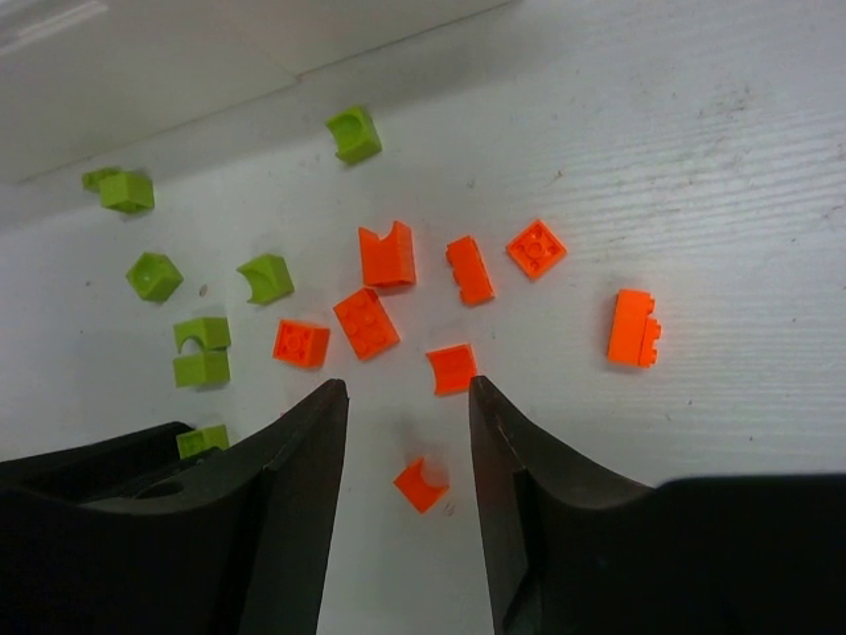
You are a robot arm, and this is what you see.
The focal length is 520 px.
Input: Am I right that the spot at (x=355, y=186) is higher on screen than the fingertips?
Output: Yes.
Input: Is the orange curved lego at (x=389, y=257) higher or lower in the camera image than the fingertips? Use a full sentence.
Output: The orange curved lego at (x=389, y=257) is higher in the camera image.
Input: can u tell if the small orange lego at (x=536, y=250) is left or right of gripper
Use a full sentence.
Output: To reach the small orange lego at (x=536, y=250), the hand has to go right.
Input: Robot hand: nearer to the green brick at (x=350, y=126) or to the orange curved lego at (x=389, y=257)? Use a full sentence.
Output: Comparing the green brick at (x=350, y=126) with the orange curved lego at (x=389, y=257), the fingertips are nearer to the orange curved lego.
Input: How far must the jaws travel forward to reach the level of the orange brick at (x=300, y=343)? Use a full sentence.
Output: The orange brick at (x=300, y=343) lies ahead of the gripper tips, along the gripper axis, by 43 mm.
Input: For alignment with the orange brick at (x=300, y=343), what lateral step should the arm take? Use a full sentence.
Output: The lateral offset of the orange brick at (x=300, y=343) from the gripper fingertips is 43 mm left.
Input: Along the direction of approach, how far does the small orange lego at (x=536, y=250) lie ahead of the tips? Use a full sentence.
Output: The forward offset of the small orange lego at (x=536, y=250) from the gripper's fingertips along the tool axis is 59 mm.
